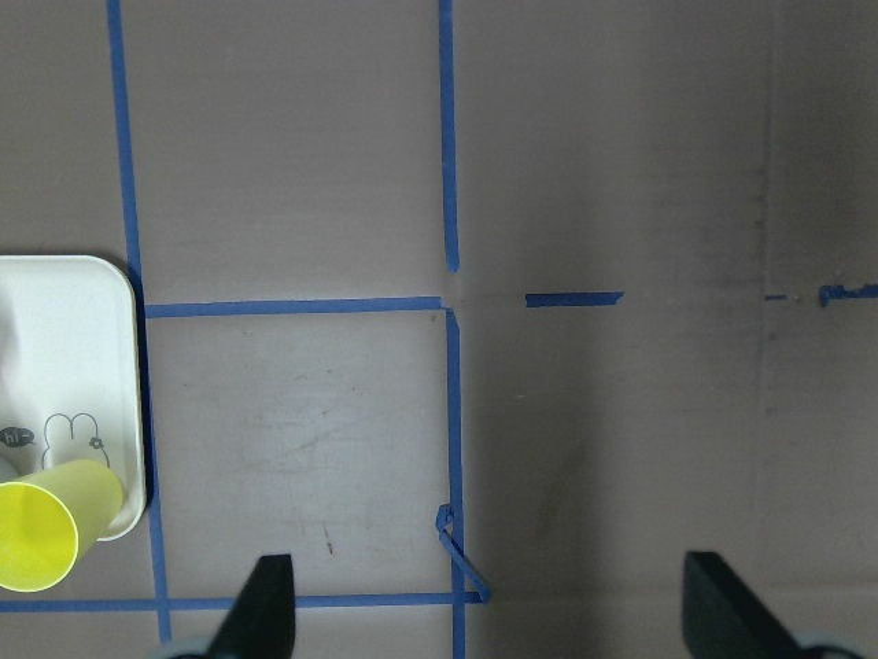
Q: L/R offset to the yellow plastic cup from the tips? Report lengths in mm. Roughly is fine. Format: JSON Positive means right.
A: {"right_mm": -298}
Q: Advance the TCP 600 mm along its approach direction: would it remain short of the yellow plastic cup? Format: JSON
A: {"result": false}
